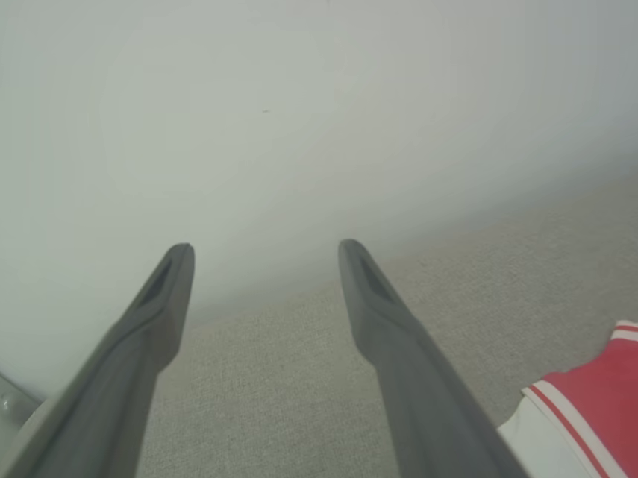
Operator: For the spot at pixel (422,268) and the spot at pixel (296,408), how much farther from the camera is the first?
Robot: Approximately 0.100 meters
Operator: What's the distance to the spot at pixel (570,101) from the camera position?
Robot: Approximately 0.516 meters
Operator: Report the depth value at the spot at pixel (363,162).
Robot: Approximately 0.492 meters
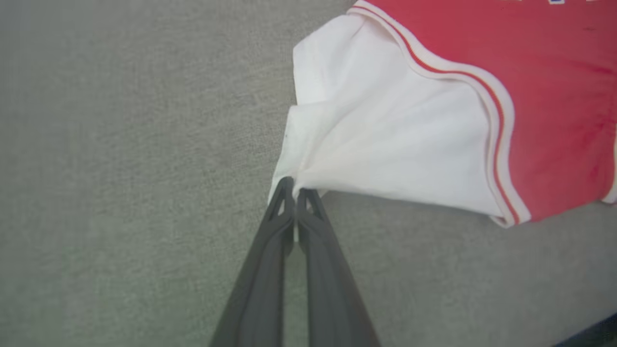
Operator: What's the distance to the spot at pixel (362,204) from the camera position?
Robot: Approximately 0.125 meters
Operator: Report the depth value at the spot at pixel (248,146).
Robot: Approximately 0.137 meters
